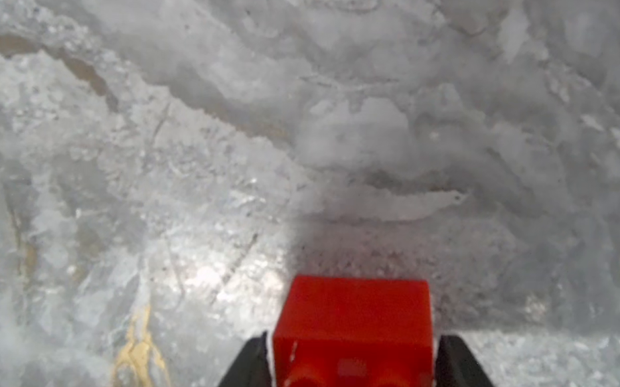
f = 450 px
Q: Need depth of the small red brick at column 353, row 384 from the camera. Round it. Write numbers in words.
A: Nine centimetres.
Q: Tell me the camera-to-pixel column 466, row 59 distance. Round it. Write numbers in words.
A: Nine centimetres.
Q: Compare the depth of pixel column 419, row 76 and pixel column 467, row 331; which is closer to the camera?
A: Pixel column 419, row 76.
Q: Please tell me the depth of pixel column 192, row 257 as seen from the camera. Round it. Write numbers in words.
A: Twelve centimetres.
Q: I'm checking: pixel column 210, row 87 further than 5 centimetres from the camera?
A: Yep.
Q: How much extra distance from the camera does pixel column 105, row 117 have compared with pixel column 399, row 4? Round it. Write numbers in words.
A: Two centimetres.
